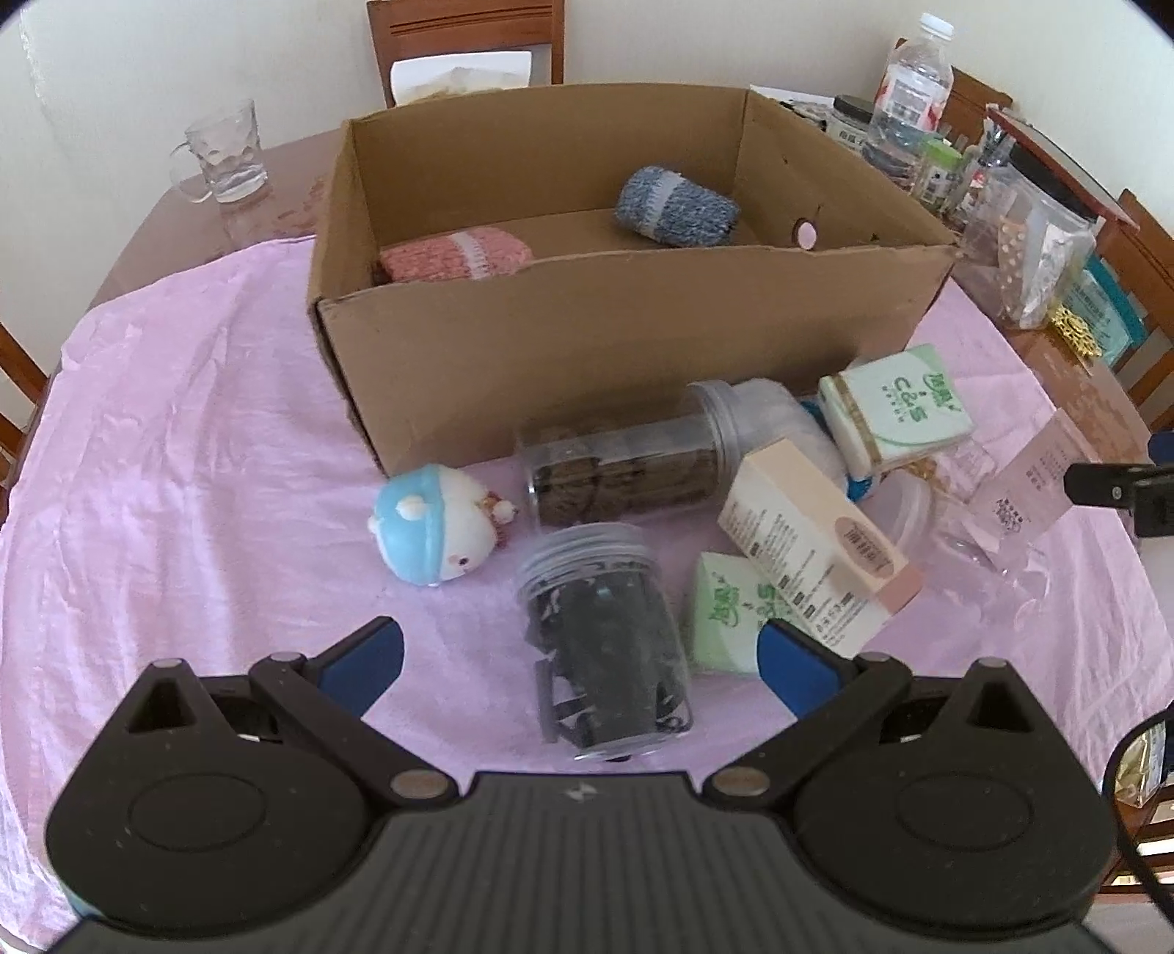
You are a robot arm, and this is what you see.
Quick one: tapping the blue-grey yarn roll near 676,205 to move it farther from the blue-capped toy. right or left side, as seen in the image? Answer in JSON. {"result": "left"}
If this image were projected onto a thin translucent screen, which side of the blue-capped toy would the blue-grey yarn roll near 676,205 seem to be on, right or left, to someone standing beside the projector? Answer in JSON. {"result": "right"}
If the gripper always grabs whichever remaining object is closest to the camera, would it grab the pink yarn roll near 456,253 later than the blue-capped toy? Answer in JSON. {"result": "yes"}
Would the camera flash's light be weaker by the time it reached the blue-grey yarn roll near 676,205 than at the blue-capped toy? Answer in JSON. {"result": "yes"}
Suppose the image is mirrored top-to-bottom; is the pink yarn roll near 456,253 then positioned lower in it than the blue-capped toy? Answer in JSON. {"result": "yes"}
